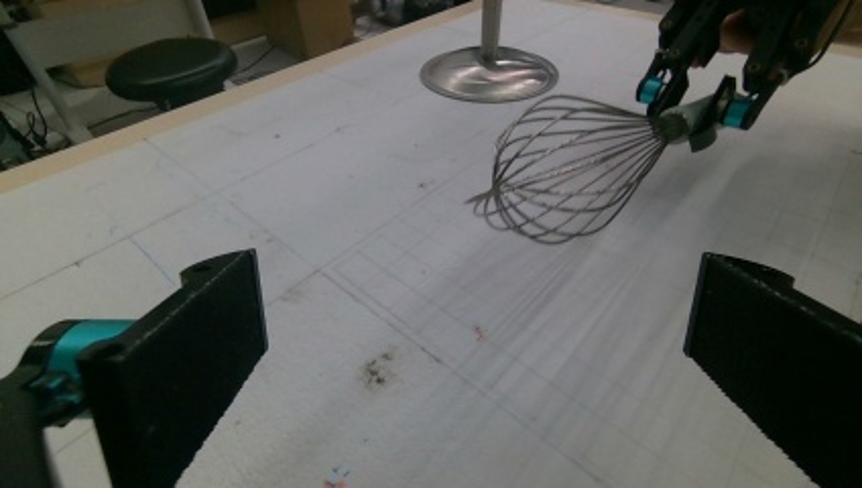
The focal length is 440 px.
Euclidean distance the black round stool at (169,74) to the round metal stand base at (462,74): 0.913 m
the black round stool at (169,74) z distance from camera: 1.058 m
